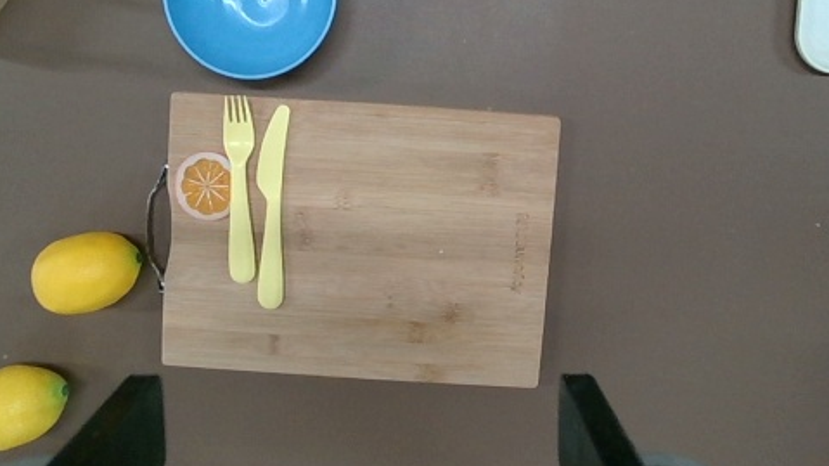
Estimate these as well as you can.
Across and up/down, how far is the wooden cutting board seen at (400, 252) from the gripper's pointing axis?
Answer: Go 0.5 centimeters right and 7.3 centimeters down.
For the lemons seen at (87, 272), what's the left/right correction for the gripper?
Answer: I'd say 24.3 centimeters left.
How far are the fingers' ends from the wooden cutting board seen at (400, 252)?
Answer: 41.1 centimeters from the fingertips.
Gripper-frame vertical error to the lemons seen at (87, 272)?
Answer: Move the gripper 7.8 centimeters down.
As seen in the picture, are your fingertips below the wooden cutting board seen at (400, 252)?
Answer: Yes.
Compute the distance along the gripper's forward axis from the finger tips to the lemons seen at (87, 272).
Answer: 36.0 centimeters forward.
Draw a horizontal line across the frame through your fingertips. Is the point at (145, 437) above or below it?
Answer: The point at (145, 437) appears below the fingertips in the frame.
